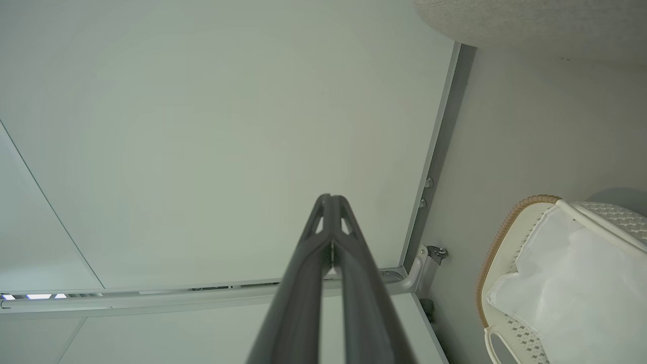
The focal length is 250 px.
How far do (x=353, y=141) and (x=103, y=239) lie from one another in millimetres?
817

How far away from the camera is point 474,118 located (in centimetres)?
66.9

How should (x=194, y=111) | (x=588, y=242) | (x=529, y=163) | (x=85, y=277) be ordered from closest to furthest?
1. (x=588, y=242)
2. (x=529, y=163)
3. (x=194, y=111)
4. (x=85, y=277)

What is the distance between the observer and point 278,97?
2.073 ft

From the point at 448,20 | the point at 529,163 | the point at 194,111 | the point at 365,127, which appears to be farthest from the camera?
the point at 365,127

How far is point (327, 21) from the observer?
0.563 meters

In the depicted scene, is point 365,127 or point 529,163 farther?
point 365,127

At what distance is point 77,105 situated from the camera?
21.93 inches

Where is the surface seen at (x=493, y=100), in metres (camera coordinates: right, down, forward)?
(0.415, -0.195, 0.600)

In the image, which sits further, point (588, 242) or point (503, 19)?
point (588, 242)

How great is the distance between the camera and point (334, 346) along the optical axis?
726 millimetres

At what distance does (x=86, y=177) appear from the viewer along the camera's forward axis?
2.108 feet

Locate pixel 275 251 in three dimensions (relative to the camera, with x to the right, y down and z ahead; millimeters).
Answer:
(-169, 248, 873)

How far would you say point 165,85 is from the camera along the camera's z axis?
1.869ft

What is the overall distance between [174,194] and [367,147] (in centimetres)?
57.2

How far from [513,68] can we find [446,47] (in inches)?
6.25

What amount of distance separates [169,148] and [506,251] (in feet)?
2.544

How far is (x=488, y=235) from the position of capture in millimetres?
626

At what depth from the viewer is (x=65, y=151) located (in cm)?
60.2

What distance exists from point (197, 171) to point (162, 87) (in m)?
0.224

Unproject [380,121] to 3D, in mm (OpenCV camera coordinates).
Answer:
(159, -165, 690)

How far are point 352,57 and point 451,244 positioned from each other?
0.634 meters

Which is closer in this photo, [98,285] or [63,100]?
[63,100]
